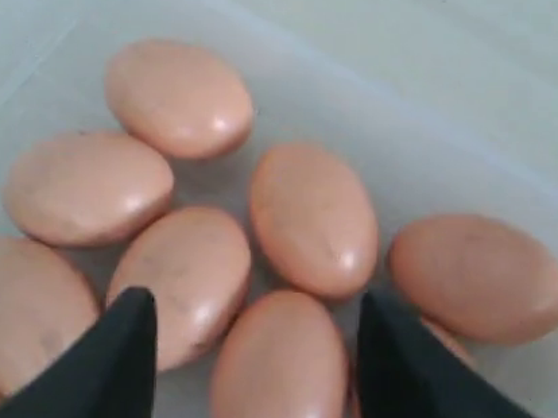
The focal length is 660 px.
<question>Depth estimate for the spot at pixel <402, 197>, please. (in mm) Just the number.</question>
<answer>270</answer>
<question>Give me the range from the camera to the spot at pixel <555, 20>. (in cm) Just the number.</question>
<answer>30.6</answer>
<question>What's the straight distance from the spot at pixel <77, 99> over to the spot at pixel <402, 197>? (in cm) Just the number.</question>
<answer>14.1</answer>
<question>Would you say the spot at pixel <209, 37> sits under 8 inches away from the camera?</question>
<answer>no</answer>
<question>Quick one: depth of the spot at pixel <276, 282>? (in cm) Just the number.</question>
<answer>25.0</answer>
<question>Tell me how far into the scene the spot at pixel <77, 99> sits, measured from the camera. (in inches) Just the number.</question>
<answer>10.9</answer>
